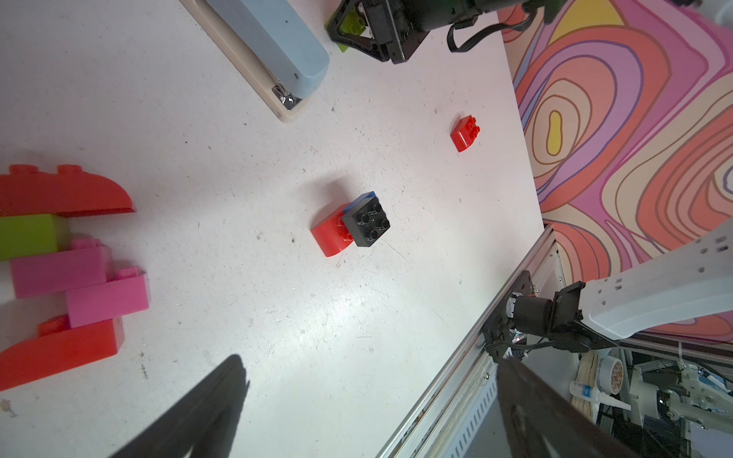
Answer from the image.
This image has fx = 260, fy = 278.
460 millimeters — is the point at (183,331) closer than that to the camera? yes
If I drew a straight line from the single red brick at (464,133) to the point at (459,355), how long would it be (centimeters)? 32 centimeters
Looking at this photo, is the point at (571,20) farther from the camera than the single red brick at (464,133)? yes
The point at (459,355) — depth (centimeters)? 39 centimeters
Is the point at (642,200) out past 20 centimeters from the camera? yes
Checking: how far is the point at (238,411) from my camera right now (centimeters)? 9 centimeters
